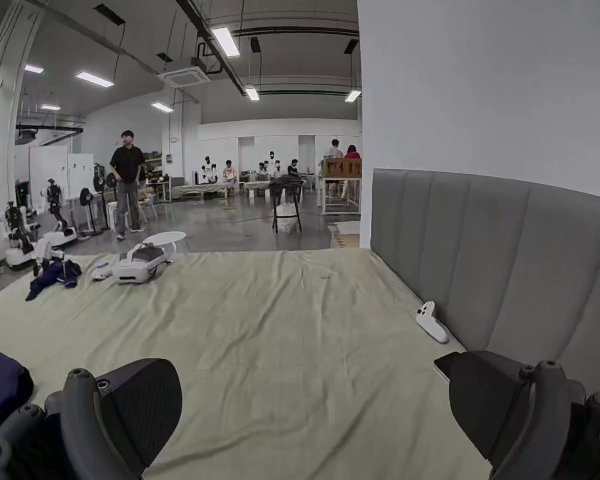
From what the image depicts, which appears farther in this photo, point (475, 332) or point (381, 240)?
point (381, 240)

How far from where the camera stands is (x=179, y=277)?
820mm

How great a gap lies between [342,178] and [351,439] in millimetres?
4192

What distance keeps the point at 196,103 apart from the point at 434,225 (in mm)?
7715

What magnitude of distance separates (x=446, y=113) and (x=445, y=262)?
401mm

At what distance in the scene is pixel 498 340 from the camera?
32.2cm

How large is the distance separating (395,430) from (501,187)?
1.495 feet

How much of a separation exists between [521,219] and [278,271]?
0.759 meters

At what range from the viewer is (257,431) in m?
0.291

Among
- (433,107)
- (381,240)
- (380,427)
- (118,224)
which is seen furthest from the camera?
(118,224)

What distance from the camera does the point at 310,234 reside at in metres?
3.187

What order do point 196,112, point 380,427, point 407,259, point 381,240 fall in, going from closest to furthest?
point 380,427, point 407,259, point 381,240, point 196,112

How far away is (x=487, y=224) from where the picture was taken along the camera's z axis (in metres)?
0.367

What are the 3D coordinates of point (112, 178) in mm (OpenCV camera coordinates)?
(-3935, -1261, 3941)

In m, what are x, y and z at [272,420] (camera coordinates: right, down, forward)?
(-0.049, 0.287, 0.313)

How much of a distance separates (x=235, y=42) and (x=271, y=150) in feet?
10.171

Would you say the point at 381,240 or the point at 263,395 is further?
the point at 381,240

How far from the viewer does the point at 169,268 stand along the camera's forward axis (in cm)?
90.5

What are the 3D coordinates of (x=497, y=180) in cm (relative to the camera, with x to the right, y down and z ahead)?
(36.9, -11.3, 34.0)

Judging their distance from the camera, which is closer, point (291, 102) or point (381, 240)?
point (381, 240)

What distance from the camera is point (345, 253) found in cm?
105.5

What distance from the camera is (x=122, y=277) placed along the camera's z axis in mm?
732

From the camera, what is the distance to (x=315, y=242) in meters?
2.894
